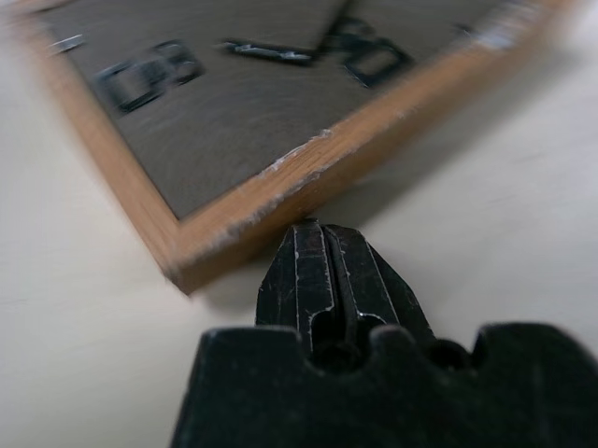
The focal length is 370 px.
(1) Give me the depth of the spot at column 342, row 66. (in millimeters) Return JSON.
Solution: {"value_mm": 116}
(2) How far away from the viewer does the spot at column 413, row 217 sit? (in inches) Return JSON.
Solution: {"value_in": 4.3}
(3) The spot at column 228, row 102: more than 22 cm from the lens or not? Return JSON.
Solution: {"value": false}
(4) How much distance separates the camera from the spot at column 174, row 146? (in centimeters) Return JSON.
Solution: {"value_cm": 10.3}
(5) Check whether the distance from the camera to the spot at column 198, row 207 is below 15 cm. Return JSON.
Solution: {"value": true}
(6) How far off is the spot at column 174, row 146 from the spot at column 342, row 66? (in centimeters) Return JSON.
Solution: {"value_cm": 5.8}
